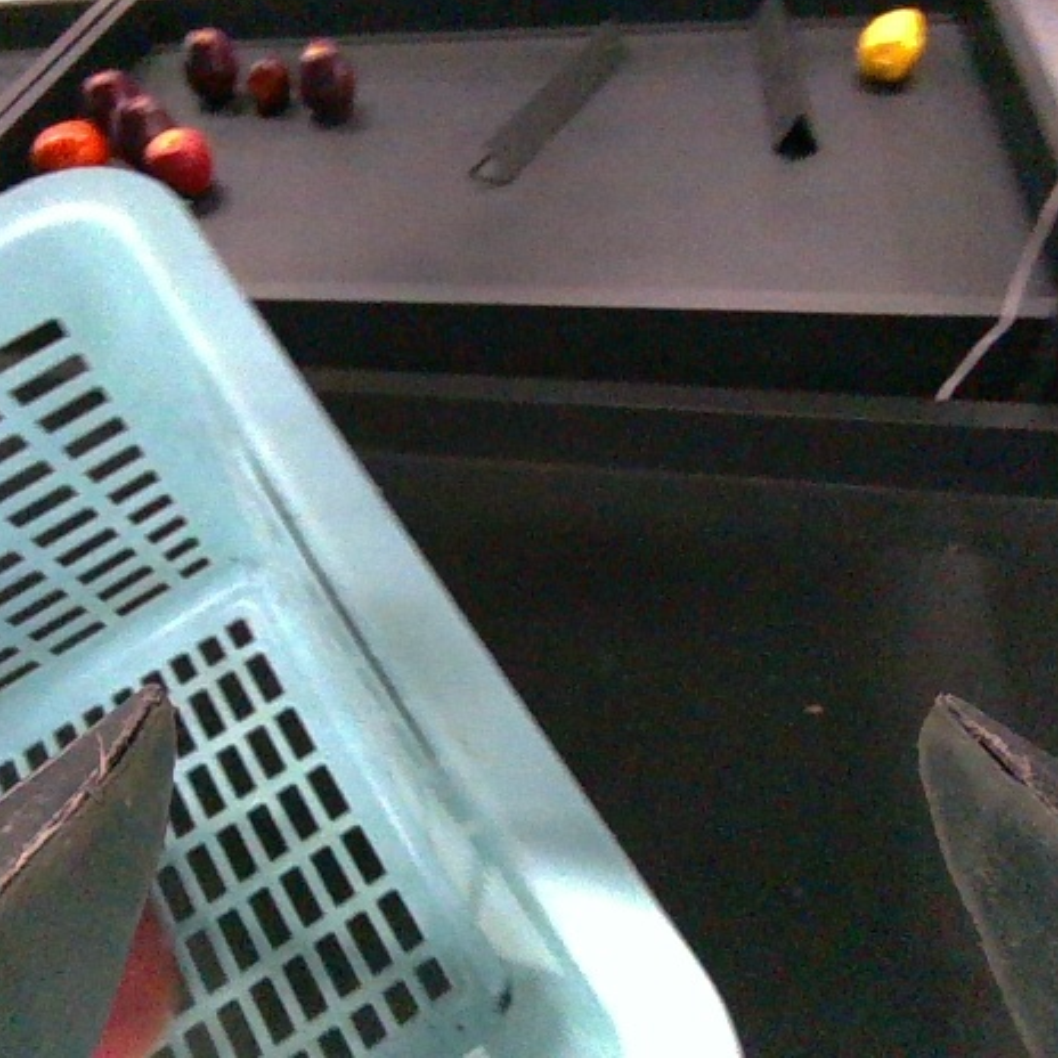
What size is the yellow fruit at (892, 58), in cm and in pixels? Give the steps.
Real size ≈ 7.8 cm
Opposite edges: (892, 12), (892, 83)
Size in the image = 83 − 12 = 71 px
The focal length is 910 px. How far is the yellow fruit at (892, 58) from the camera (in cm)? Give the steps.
Distance from the camera = focal length × real size / size in the image = 910 × 7.8 / 71 = 100.0 cm
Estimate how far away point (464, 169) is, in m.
1.035
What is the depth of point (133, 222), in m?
0.241
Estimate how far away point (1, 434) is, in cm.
27.1
